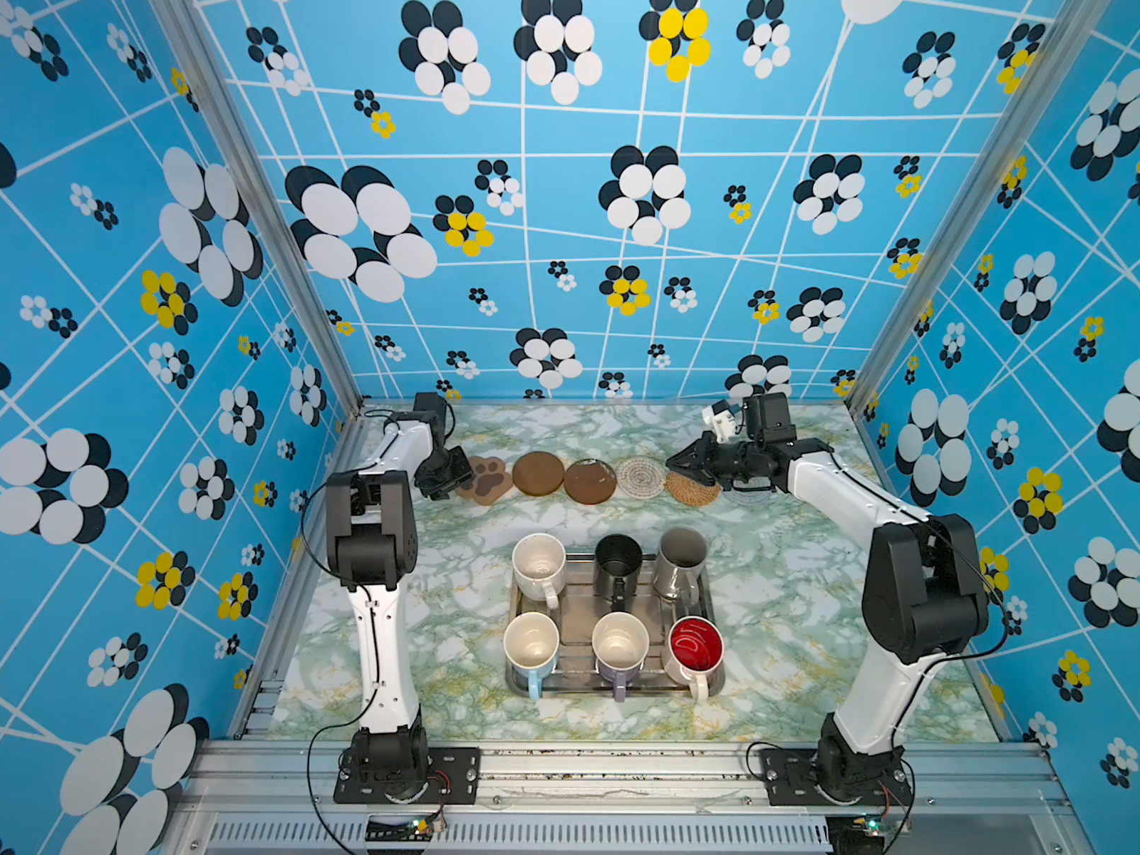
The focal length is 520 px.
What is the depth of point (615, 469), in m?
1.100
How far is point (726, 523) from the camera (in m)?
1.024
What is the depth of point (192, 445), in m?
0.762
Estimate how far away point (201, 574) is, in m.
0.776
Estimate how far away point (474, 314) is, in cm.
109.5
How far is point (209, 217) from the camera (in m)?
0.792
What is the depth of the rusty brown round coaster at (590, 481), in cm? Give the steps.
Endpoints: (563, 481), (617, 481)
Actual size ~ 11.0 cm
Size in the image = 617 - 563 = 54 px
Distance from the camera = focal length * actual size / size in the image = 520 * 11.0 / 54 = 105.9 cm
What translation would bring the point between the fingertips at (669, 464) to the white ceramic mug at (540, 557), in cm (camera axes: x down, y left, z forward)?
16.7, 22.9, 1.1
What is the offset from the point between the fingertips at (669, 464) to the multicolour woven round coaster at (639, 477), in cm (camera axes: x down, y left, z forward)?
3.2, 3.3, 15.6
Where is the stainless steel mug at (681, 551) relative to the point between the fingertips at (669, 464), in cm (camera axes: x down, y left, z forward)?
14.4, -1.2, -4.8
